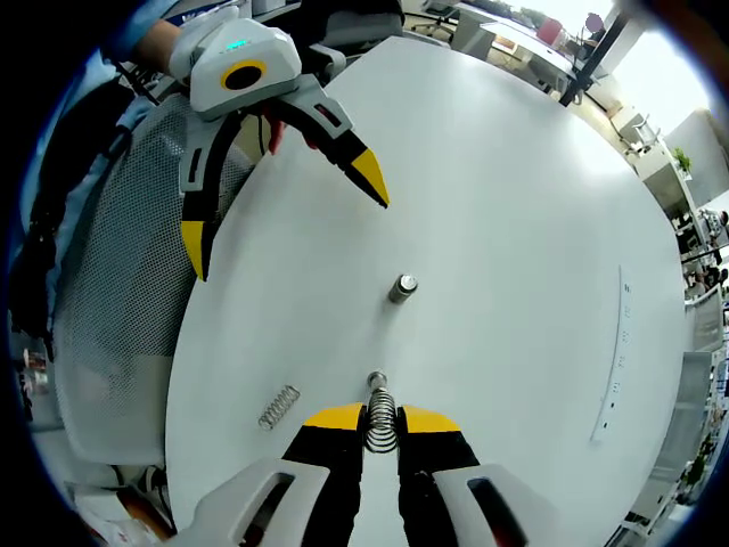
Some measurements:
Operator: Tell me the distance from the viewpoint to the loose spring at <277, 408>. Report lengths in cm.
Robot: Its depth is about 19.4 centimetres.
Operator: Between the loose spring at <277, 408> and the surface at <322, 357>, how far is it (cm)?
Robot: ~6.9 centimetres
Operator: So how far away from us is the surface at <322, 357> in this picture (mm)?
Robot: That's 211 millimetres.
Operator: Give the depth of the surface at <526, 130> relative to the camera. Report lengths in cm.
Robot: I'd say 29.2 centimetres.
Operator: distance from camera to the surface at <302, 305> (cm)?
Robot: It's about 21.8 centimetres away.
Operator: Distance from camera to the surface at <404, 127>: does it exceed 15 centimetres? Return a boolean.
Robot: true
